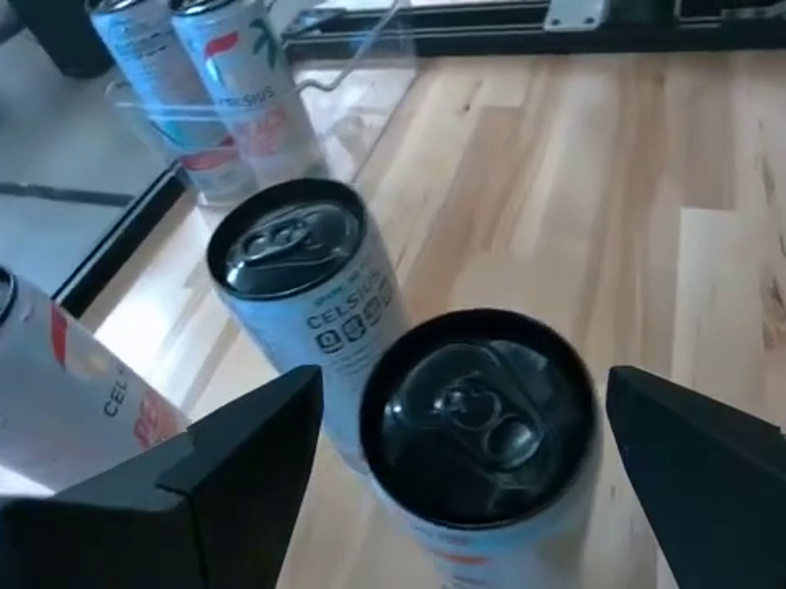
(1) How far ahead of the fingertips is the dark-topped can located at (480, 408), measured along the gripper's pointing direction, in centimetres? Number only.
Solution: 0.7
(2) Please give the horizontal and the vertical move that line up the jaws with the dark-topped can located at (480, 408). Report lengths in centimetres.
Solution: 0.2 right and 0.8 down
